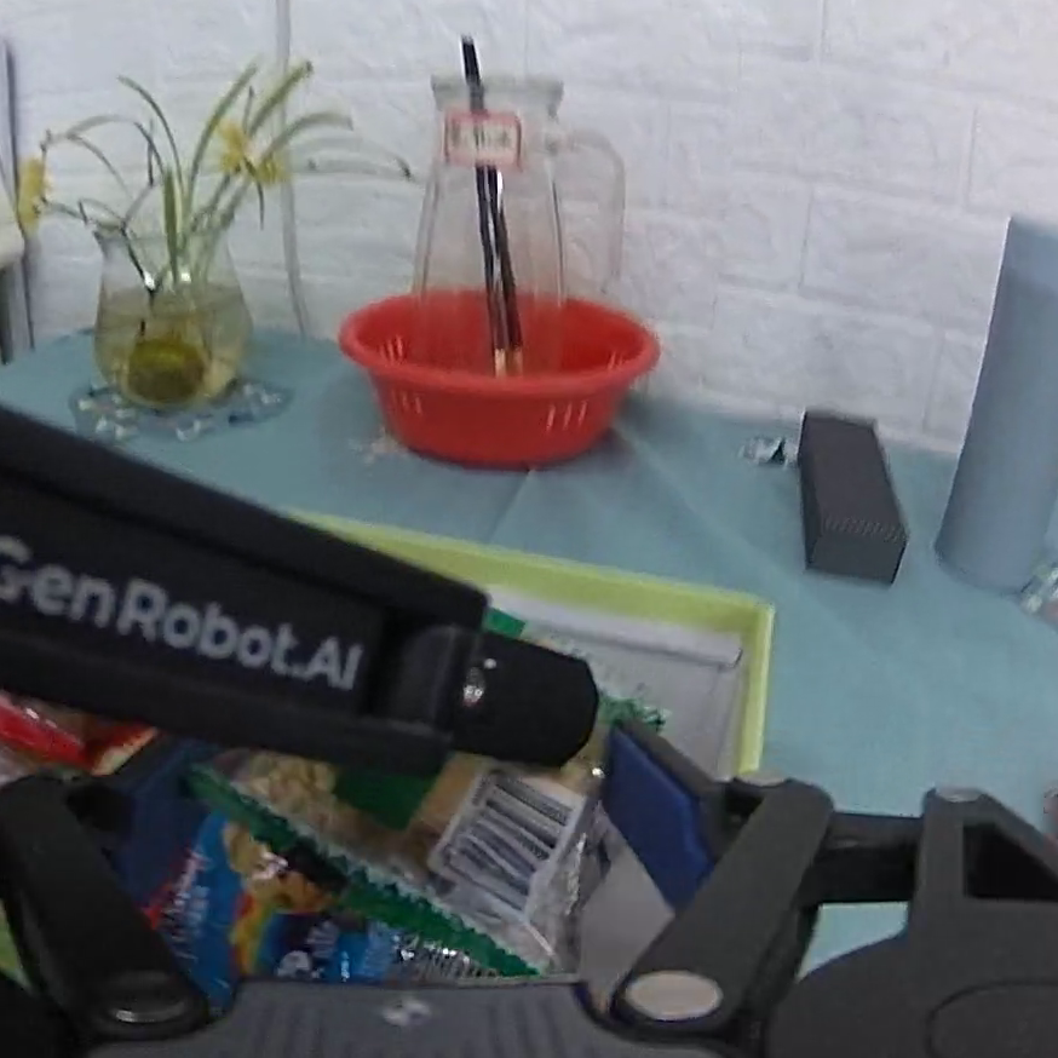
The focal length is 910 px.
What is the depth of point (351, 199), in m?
0.63
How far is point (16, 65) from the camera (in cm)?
68.8
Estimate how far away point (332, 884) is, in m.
0.12
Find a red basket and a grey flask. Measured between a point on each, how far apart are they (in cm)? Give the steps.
Red basket: at (461, 417), depth ~ 48.2 cm
Grey flask: at (1053, 286), depth ~ 33.0 cm
Offset in the image plane ~ 27.4 cm
Depth offset = 48.2 - 33.0 = 15.2 cm
Total distance = sqrt(offset in the image plane**2 + depth offset**2) = sqrt(27.4**2 + 15.2**2) = 31.3 cm
